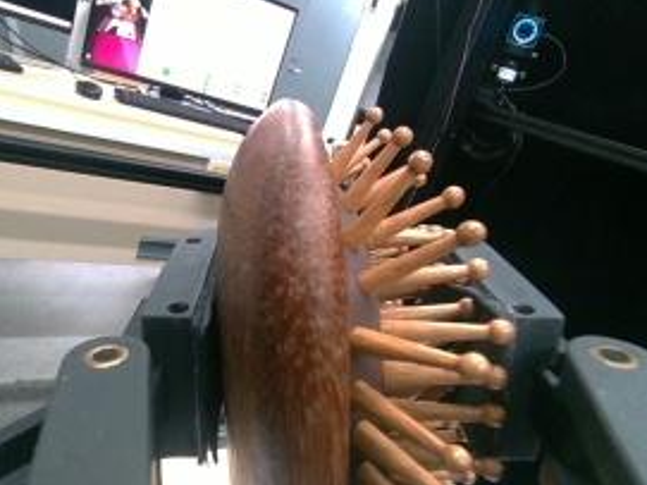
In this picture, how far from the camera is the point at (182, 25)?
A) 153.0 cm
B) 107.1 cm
A) 153.0 cm
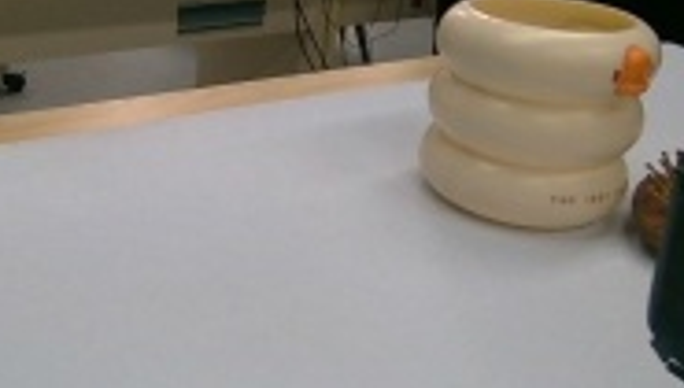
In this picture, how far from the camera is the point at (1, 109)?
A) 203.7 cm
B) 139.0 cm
A) 203.7 cm
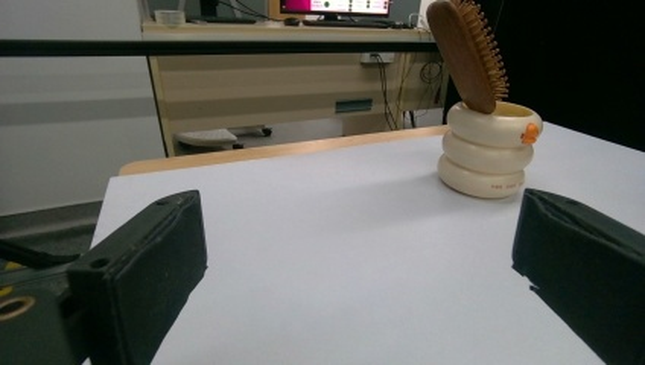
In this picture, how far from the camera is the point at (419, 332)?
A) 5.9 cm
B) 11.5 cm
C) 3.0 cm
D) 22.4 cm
D) 22.4 cm
